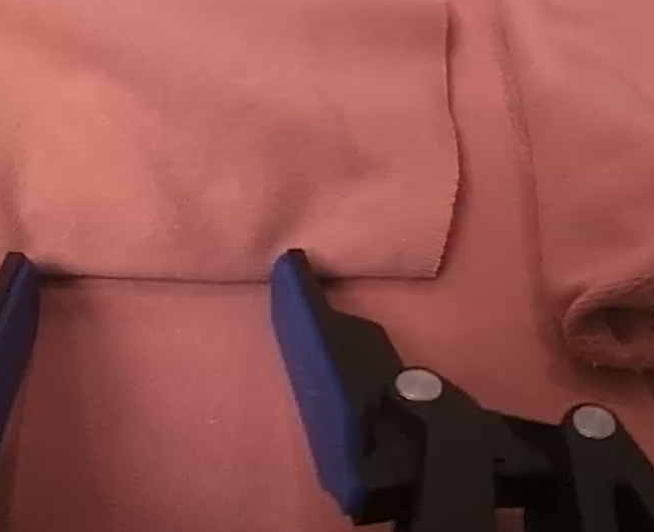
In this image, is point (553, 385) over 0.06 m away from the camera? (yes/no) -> Yes
